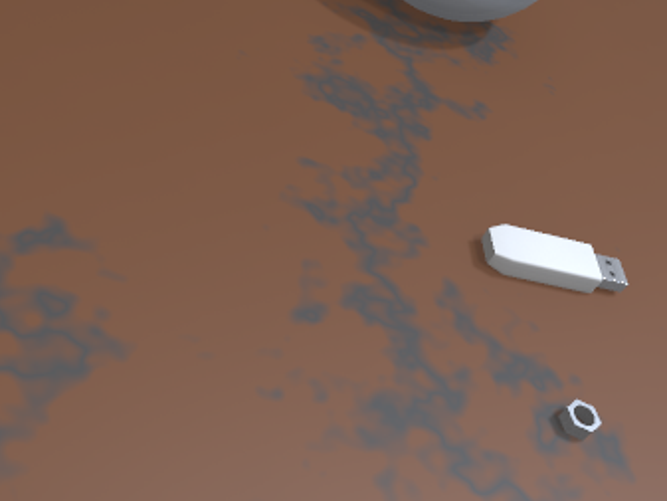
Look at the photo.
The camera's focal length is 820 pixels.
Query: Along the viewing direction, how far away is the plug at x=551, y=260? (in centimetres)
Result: 27.1
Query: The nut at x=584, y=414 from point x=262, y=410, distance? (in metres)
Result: 0.098
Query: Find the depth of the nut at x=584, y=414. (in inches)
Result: 9.3
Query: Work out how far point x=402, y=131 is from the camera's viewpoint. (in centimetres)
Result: 30.7
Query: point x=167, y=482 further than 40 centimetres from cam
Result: Nope
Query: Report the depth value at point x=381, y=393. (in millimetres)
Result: 219
